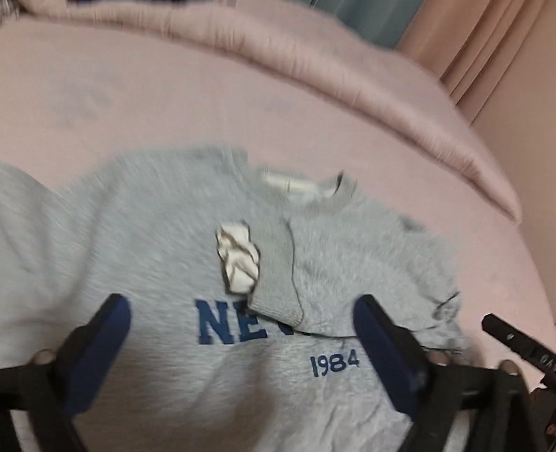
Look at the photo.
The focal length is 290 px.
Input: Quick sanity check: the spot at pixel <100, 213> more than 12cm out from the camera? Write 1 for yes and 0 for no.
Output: 1
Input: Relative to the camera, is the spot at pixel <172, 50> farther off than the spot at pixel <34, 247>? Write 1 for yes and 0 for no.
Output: 1
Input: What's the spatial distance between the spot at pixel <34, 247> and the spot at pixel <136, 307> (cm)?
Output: Just about 8.0cm.
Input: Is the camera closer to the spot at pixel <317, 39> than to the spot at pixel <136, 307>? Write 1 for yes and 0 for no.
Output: 0
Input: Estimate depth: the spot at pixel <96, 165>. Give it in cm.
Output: It's about 21.4cm away.
